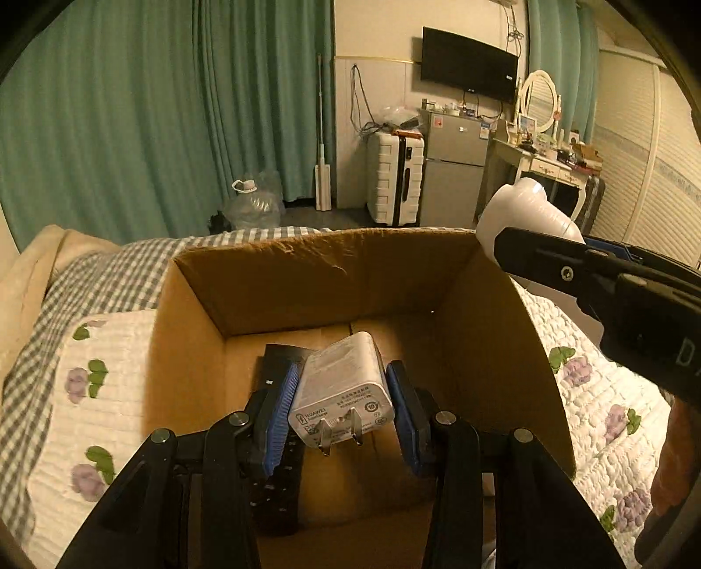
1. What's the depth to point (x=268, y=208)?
Around 132.1 cm.
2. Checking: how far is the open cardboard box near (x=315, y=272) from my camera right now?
Around 18.0 cm.
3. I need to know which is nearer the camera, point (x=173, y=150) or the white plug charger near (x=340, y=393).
The white plug charger near (x=340, y=393).
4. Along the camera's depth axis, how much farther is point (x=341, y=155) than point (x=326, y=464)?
Around 152.8 cm.
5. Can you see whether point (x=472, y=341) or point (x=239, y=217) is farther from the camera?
Point (x=239, y=217).
